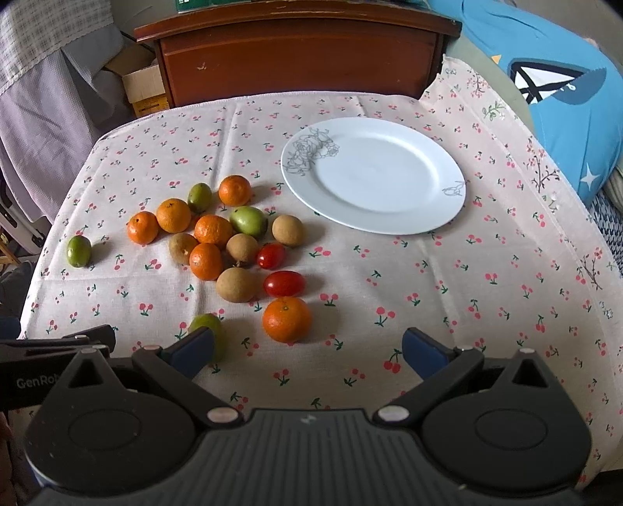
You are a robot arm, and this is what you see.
Quick one: depth of point (518,134)?
Options: 51cm | 25cm
25cm
Give the depth of the orange @ (287,319) relative to the camera.
Options: 19cm | 11cm | 32cm
19cm
What's the range from the camera to the white plate @ (374,175)?
Options: 72cm | 30cm | 20cm | 47cm
30cm
The cherry-print tablecloth @ (467,296) and the dark wooden headboard @ (300,51): which of them is farther from the lens?
Options: the cherry-print tablecloth | the dark wooden headboard
the dark wooden headboard
